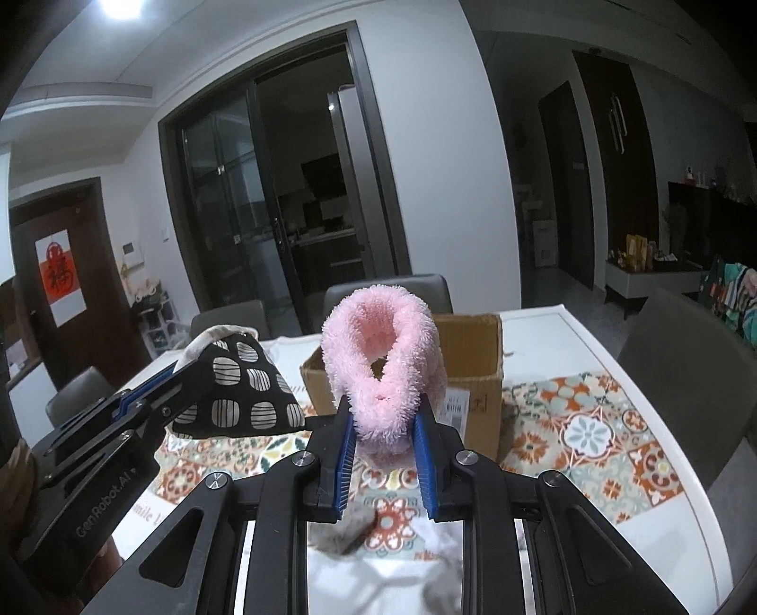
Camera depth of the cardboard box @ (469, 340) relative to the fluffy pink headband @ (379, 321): farther.
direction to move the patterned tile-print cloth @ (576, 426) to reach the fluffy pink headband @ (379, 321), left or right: left
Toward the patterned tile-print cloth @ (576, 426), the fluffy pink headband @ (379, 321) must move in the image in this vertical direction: down.
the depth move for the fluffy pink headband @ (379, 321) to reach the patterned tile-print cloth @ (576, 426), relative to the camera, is farther
